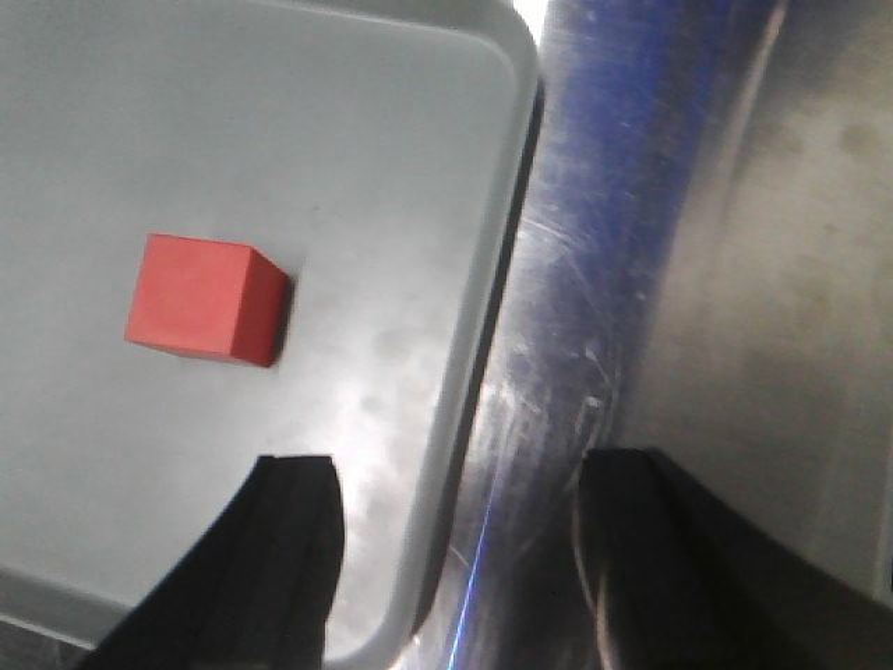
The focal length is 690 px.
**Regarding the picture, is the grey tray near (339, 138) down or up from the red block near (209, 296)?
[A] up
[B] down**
A

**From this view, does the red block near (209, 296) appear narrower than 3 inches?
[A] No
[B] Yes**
B

